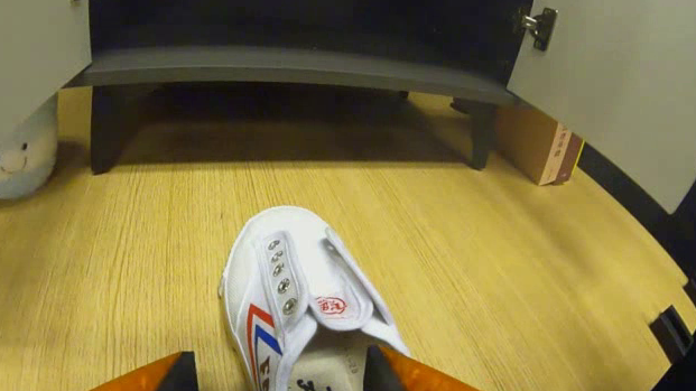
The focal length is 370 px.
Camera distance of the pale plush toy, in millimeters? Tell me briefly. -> Depth: 219 mm.
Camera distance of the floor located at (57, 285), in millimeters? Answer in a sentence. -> It's 196 mm away.
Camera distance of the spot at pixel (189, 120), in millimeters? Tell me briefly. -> Close to 429 mm.
